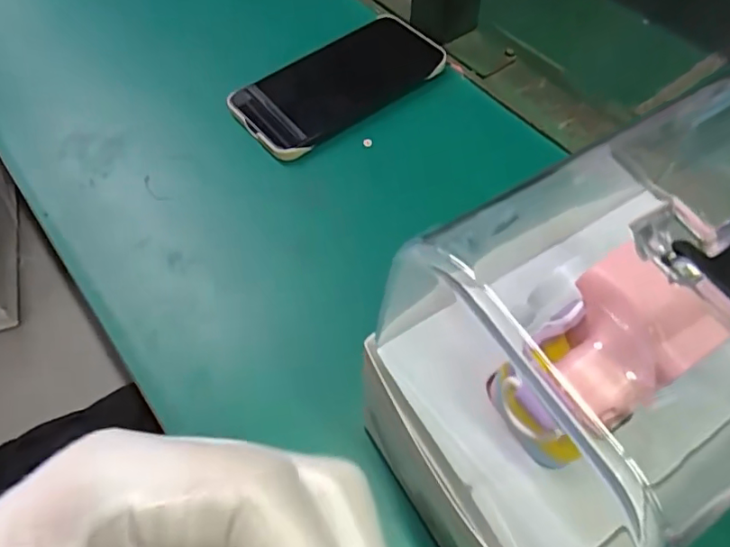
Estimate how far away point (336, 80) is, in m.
0.41
